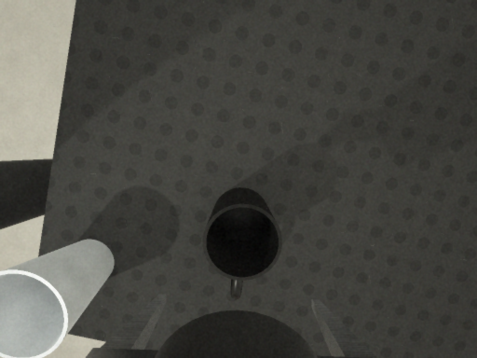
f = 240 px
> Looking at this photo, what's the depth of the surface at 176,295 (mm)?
295 mm
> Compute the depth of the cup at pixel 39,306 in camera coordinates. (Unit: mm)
240 mm
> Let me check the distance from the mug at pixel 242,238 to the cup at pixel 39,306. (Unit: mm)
217 mm
